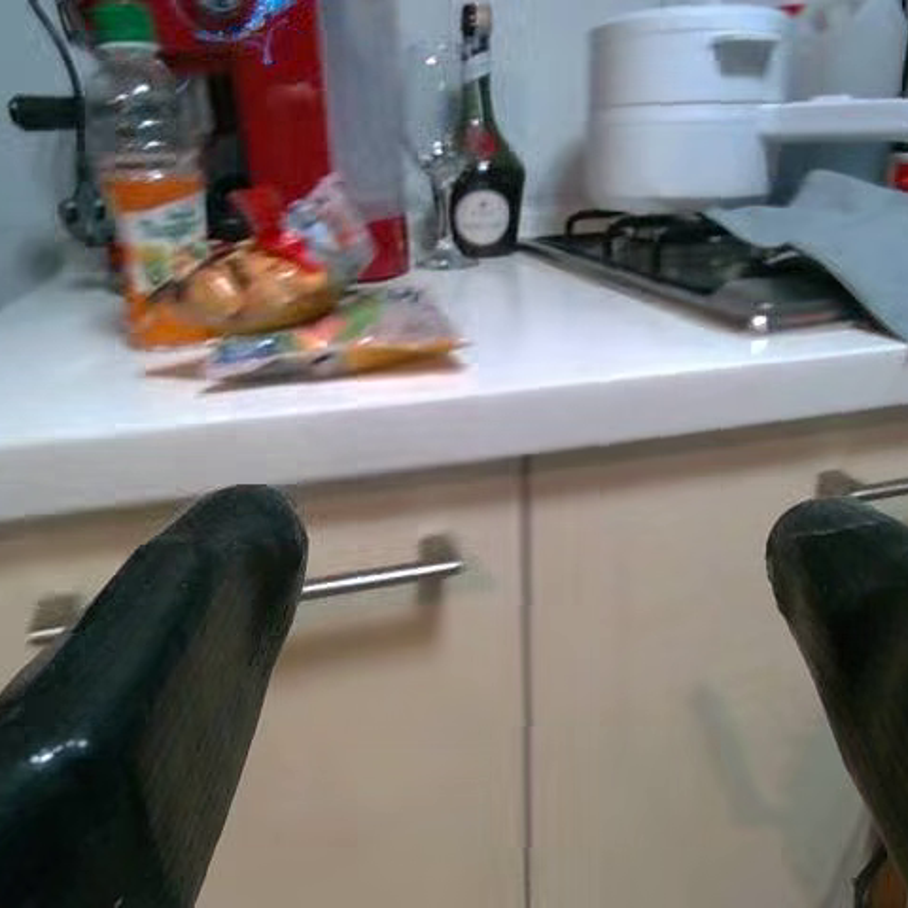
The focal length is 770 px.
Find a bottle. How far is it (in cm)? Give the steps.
Location: (144, 146)
Opposite edges: (101, 182), (200, 161)
Span in the image = √((200 - 101)² + (182 - 161)²) = 101 px
Actual span ≈ 5.1 cm
Distance = focal length · actual span / span in the image = 770 · 5.1 / 101 = 38.9 cm
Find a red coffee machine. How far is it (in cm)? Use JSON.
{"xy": [299, 93], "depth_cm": 55.6}
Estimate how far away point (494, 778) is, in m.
0.46
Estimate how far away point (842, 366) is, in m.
0.40
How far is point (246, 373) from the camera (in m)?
0.35
